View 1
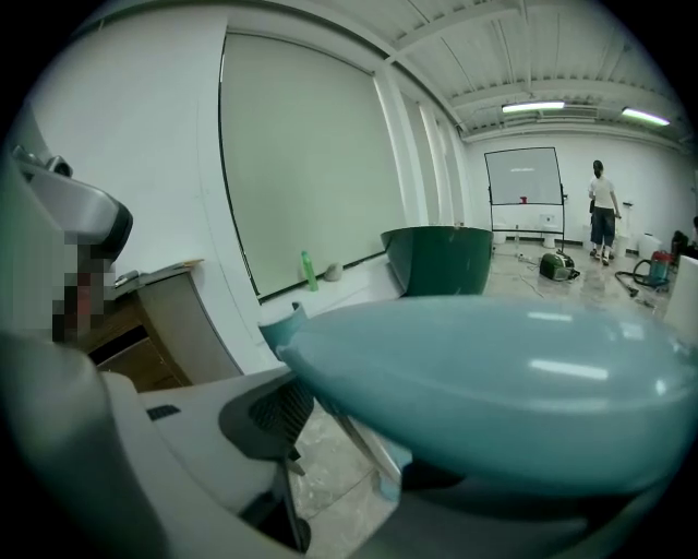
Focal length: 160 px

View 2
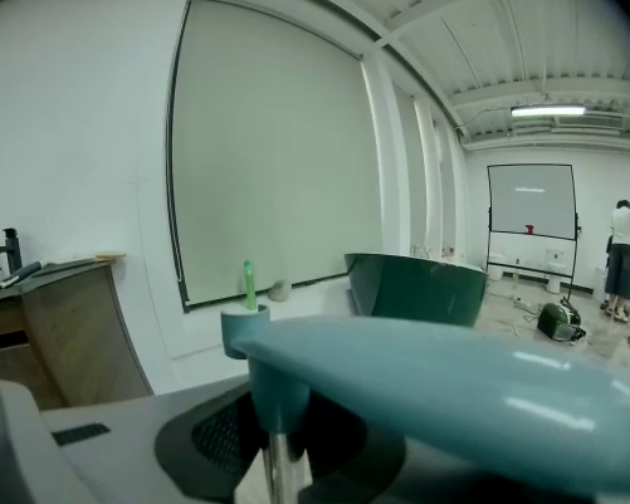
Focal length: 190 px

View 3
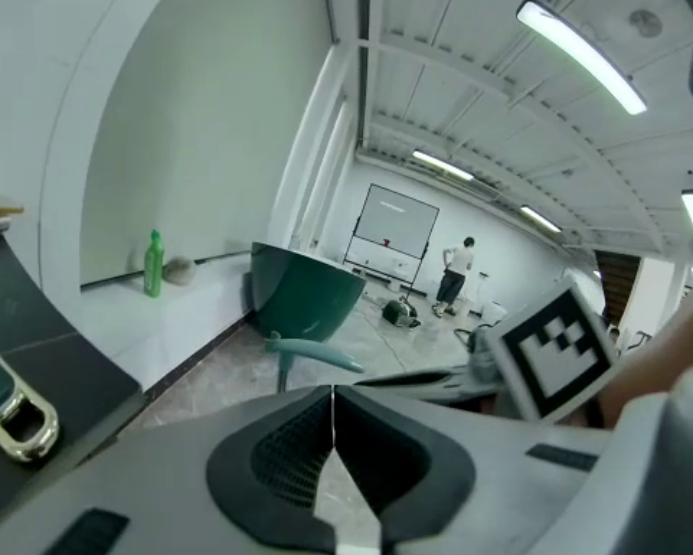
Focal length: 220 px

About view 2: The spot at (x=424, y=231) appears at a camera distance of 233.6 cm.
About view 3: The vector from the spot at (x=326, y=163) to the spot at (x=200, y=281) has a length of 244.3 cm.
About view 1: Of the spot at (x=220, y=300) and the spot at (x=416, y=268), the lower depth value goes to the spot at (x=220, y=300).
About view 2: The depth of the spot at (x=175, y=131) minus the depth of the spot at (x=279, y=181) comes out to -38.1 cm.
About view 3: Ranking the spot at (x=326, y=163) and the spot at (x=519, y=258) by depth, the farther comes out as the spot at (x=519, y=258).
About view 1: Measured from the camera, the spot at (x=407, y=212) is 167.6 cm away.
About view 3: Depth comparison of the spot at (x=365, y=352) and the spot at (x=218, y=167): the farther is the spot at (x=365, y=352).
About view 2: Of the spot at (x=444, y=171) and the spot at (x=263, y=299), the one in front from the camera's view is the spot at (x=263, y=299).
